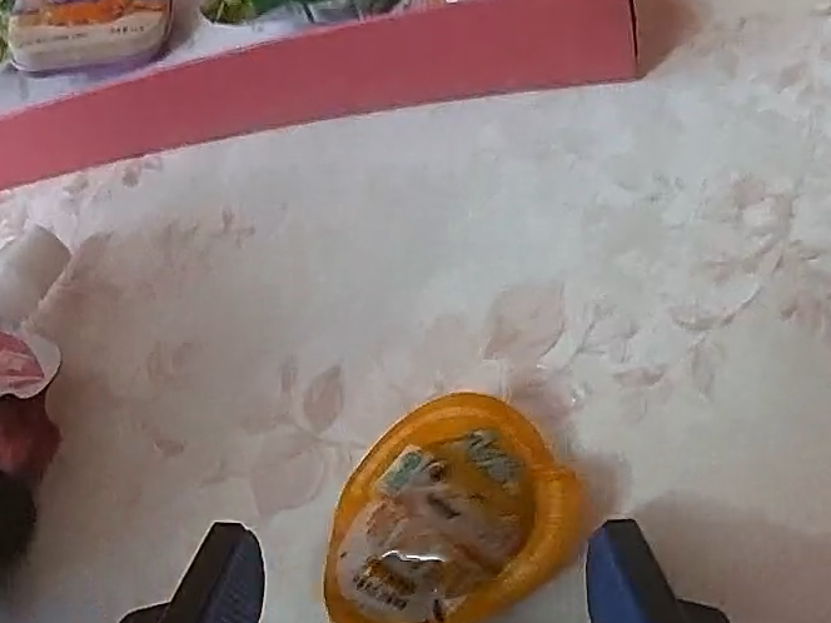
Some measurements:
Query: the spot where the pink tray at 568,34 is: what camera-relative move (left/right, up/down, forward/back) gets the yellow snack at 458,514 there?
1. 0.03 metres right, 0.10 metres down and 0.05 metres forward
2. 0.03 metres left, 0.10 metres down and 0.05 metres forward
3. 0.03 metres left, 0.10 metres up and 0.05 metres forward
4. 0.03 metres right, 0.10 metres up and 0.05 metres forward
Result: 4.
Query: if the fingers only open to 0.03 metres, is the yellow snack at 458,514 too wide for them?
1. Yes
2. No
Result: 1.
